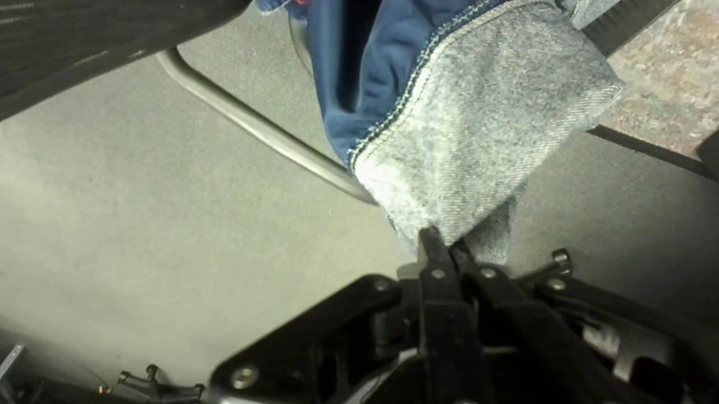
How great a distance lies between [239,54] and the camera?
3.938 ft

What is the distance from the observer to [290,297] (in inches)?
82.87

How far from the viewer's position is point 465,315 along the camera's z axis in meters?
0.098

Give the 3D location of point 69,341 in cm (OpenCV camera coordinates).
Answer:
(-202.7, 96.3, 287.8)

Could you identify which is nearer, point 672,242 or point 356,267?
point 672,242

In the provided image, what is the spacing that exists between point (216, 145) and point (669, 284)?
1.786 meters

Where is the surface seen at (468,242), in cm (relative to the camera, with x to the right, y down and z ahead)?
(4.4, 1.6, 16.7)

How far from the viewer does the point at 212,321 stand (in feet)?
7.861

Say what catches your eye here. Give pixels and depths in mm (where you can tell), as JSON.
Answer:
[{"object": "bent metal tube", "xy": [253, 129], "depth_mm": 479}, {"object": "coat", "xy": [488, 117], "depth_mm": 162}, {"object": "dark backrest", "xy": [113, 44]}]

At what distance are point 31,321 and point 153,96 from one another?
7.705 feet

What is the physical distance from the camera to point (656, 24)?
0.940 meters

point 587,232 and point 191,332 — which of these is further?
point 191,332

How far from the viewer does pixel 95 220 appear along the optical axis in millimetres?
1866

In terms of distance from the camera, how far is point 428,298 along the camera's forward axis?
110mm

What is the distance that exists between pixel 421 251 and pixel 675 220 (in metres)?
1.591

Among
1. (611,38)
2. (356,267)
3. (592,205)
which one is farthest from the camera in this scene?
(356,267)

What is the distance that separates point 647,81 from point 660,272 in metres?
0.876

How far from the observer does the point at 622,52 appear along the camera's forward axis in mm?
993
